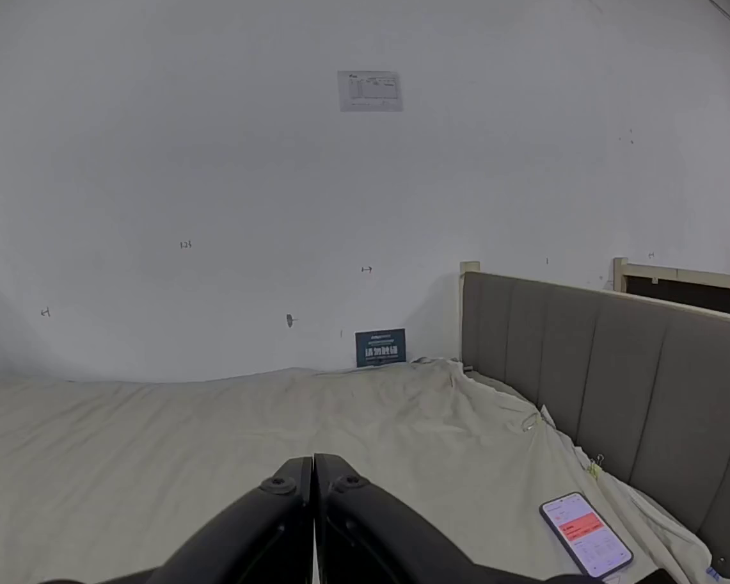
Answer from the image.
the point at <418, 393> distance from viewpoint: 92.1 centimeters.
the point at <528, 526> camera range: 42.4 centimeters.
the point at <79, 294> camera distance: 104.9 centimeters.
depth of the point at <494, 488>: 51.7 centimeters.
